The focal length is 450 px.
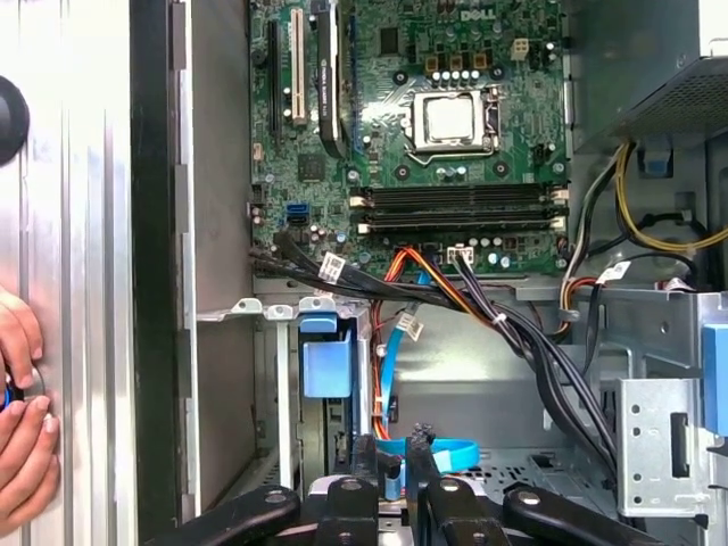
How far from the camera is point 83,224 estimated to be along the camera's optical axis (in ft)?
1.268

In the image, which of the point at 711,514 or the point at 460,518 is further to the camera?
the point at 711,514

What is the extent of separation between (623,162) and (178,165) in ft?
0.973

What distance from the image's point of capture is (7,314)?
366 mm

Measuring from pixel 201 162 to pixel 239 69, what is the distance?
0.117m

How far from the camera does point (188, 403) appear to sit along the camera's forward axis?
206mm

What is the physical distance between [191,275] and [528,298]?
252 millimetres

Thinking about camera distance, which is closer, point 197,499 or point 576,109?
point 197,499

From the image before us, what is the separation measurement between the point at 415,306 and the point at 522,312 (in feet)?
0.321

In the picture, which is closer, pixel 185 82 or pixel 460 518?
pixel 460 518

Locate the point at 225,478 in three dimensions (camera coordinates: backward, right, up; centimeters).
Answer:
(-28.3, -8.8, -12.7)

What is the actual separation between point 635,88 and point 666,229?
0.135m

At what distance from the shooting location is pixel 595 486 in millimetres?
309

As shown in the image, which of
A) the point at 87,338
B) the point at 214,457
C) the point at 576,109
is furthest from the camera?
the point at 87,338

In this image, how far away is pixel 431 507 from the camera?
10.4cm

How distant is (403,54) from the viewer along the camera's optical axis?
0.351 metres

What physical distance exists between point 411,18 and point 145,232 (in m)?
0.273

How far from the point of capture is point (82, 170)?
0.387m

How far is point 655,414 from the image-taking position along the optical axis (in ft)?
0.642

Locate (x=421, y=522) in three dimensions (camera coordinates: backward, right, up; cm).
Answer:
(-11.1, 1.4, -6.1)

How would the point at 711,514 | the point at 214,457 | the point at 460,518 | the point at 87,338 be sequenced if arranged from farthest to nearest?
the point at 87,338 > the point at 214,457 > the point at 711,514 > the point at 460,518

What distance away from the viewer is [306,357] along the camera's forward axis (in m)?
0.211

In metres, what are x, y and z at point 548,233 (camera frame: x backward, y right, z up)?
(-0.343, 0.141, 0.034)
